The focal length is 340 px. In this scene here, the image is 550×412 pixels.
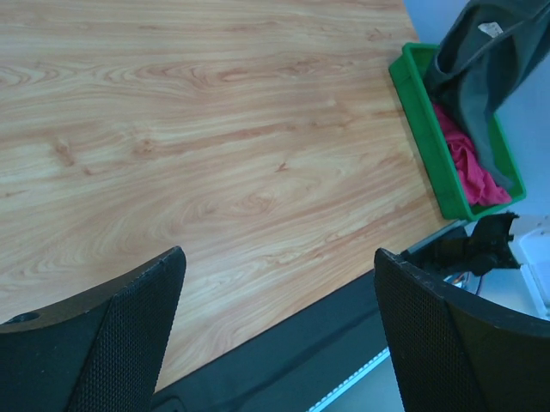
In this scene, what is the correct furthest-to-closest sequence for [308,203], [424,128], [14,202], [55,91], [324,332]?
[424,128] → [308,203] → [324,332] → [55,91] → [14,202]

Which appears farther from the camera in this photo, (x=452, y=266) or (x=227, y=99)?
(x=452, y=266)

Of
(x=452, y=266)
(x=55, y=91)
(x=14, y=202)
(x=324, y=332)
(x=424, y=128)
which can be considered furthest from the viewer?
(x=424, y=128)

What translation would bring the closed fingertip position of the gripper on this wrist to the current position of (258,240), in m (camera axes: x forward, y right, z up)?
(0.315, -0.030, -0.024)

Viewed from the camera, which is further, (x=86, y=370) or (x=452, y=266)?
(x=452, y=266)

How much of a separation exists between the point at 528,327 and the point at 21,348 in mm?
92

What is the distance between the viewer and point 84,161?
1.246 feet

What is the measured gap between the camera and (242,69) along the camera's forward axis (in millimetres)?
519

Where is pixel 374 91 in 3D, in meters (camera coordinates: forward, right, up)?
(0.663, 0.186, 0.233)

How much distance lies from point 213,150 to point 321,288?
25.4 cm

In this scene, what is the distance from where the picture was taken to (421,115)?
65.7 centimetres

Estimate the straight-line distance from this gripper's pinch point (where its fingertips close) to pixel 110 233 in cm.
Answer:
29.7

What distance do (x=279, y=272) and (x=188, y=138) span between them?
221mm

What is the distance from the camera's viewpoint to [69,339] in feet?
0.217

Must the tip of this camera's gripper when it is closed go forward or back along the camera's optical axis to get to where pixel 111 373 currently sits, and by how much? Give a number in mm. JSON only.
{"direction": "back", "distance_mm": 66}

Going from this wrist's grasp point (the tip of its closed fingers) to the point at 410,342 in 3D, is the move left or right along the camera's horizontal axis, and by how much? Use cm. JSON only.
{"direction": "right", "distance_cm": 4.2}

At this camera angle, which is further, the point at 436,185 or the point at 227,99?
the point at 436,185

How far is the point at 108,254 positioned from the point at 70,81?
0.212 m

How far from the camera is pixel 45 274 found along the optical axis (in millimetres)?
338

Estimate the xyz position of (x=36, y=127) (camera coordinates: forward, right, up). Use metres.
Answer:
(0.365, -0.269, 0.089)

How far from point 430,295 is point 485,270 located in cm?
53.7

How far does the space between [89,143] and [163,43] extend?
0.182 meters

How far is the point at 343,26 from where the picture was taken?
0.664 meters

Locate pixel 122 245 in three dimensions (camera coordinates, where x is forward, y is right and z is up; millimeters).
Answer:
(379, -180, -43)

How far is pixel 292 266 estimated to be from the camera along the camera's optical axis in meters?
0.481

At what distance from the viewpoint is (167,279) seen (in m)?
0.122

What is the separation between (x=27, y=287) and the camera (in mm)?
329
